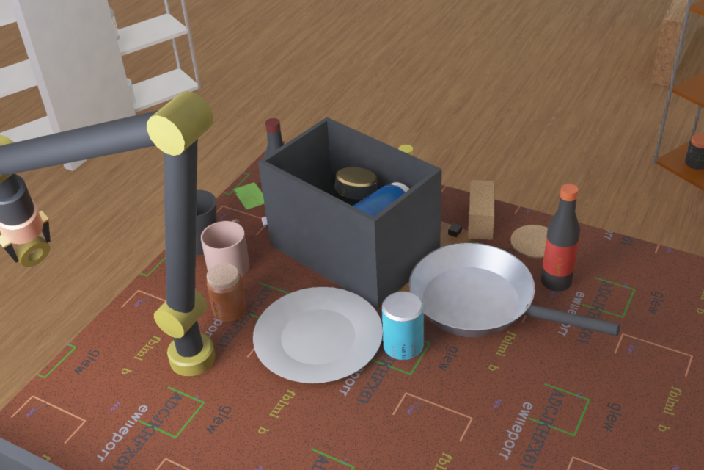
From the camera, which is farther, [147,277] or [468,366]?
[147,277]

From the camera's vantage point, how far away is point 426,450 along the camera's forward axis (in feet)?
4.73

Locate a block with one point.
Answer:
[455,230]

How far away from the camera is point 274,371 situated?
1568 millimetres

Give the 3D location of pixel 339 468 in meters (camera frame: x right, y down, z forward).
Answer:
(-0.021, 0.382, 1.424)

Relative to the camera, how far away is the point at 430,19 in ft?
13.17

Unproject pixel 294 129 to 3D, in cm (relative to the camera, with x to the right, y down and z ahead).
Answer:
(-22.4, -40.9, 337.7)

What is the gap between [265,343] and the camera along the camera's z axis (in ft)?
5.33

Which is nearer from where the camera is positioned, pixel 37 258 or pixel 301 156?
pixel 37 258

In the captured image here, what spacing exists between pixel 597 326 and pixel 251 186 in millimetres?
862

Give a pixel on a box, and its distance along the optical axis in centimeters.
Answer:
(481, 209), 180.5 centimeters

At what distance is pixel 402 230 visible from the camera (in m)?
1.65

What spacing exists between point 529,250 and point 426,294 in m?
0.25

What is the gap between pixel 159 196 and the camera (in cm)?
309.5

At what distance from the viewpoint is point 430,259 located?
174.2 centimetres

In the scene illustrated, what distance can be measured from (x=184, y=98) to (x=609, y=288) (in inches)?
36.81

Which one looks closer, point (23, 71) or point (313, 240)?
point (313, 240)

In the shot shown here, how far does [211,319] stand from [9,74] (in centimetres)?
201.5

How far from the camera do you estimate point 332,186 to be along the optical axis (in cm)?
192.2
